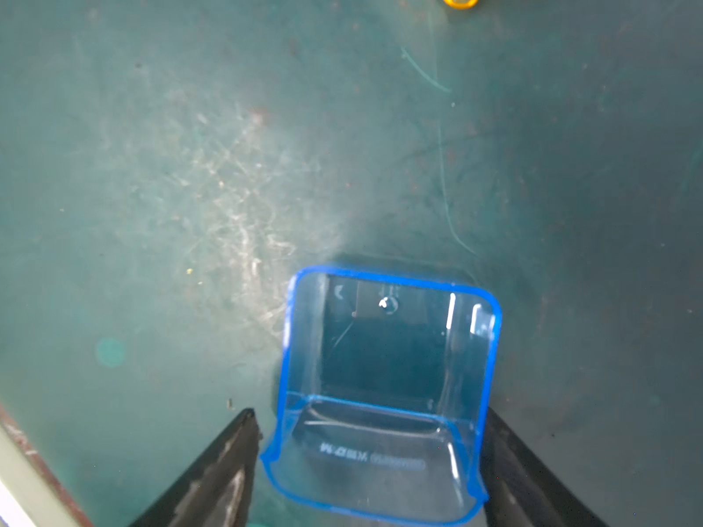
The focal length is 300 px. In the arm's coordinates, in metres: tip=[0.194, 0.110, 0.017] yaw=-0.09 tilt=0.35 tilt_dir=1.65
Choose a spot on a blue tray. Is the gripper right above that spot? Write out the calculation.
Blue tray: at (385, 365)
Going straight down, the gripper lands at: (363, 414)
Offset right in the picture ≈ 0.008 m
Offset up in the picture ≈ 0.016 m
Picture right, in the arm's axes = (cos(yaw), sin(yaw)) = (cos(-0.09), sin(-0.09)) = (0.996, -0.090)
Picture up, in the arm's axes = (-sin(yaw), cos(yaw)) = (0.090, 0.996)
Move = offset right × picture right + offset up × picture up = 0.008 × (0.996, -0.090) + 0.016 × (0.090, 0.996) = (0.009, 0.015) m
Goal = tip + move = (0.194, 0.110) + (0.009, 0.015) = (0.203, 0.125) m
Distance to move = √(0.009² + 0.015²) = 0.017 m
Lined up (within 0.02 m)? 0.017 < 0.02, so yes
